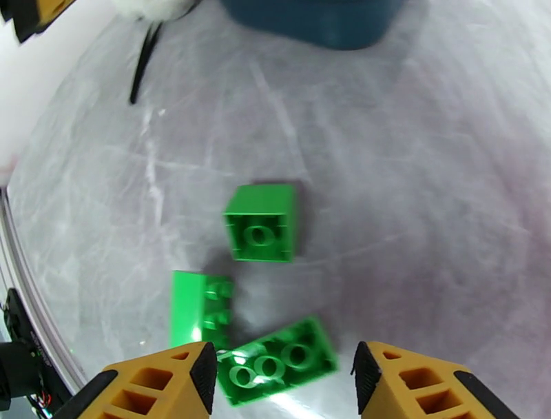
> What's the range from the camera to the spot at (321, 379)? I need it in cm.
14.4 cm.
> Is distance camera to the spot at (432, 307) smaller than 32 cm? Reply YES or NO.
YES.
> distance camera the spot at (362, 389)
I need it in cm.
8.0 cm.
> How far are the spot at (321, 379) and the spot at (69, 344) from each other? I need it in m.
0.222 m.
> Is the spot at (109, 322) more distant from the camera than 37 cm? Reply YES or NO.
NO.
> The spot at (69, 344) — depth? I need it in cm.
18.6 cm.
